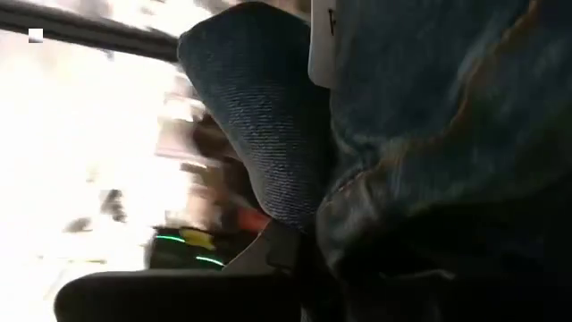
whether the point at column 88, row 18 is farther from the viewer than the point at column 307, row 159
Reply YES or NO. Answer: YES
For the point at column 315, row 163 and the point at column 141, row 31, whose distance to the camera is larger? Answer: The farther one is the point at column 141, row 31.
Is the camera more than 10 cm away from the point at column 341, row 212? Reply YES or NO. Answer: NO
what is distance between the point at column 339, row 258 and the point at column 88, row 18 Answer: Close to 49.4 cm.
